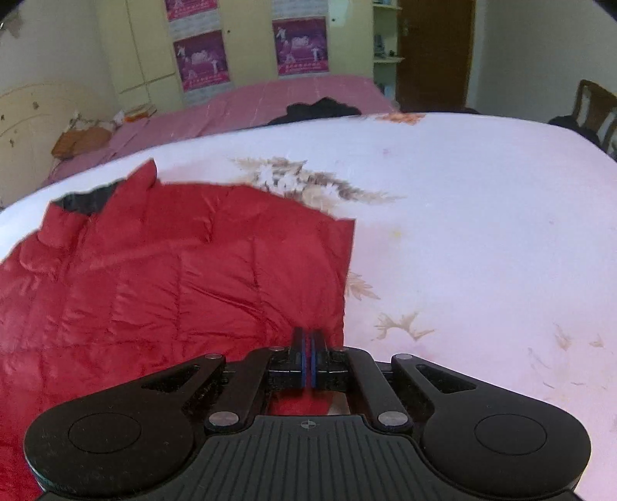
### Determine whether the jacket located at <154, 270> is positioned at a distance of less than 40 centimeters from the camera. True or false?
true

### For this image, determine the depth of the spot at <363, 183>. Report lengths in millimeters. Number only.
291

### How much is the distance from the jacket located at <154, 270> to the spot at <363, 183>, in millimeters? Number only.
220

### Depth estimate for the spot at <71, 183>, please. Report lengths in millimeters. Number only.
375

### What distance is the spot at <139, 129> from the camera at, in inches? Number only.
52.9

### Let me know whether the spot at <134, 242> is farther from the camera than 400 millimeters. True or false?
false

